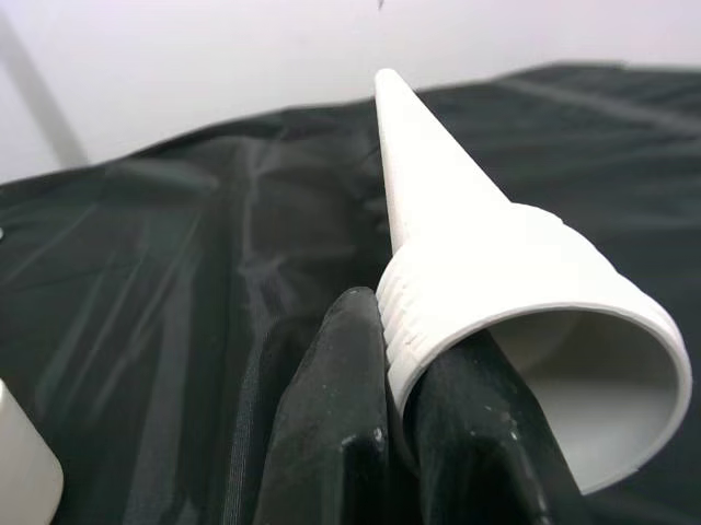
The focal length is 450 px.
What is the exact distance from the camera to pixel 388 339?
0.070m

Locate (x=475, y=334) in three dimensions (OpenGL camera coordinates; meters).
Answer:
(0.018, -0.012, -0.064)

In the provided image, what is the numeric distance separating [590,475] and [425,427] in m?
0.037

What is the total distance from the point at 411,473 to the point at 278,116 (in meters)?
0.433

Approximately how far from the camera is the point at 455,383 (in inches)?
2.30

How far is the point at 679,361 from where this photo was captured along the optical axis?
0.204 ft

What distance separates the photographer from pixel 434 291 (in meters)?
0.069

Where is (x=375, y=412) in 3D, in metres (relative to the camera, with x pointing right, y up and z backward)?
(0.003, -0.020, -0.056)

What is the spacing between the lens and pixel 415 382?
6.4 cm

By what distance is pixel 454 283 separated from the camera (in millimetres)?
68

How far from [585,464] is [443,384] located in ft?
0.127

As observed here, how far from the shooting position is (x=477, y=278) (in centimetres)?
6.7

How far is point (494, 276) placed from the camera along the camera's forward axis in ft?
0.217

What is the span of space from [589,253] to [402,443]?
0.042 meters

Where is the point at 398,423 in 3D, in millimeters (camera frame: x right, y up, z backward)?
(7, -25, -65)

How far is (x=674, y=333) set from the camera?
0.202 ft
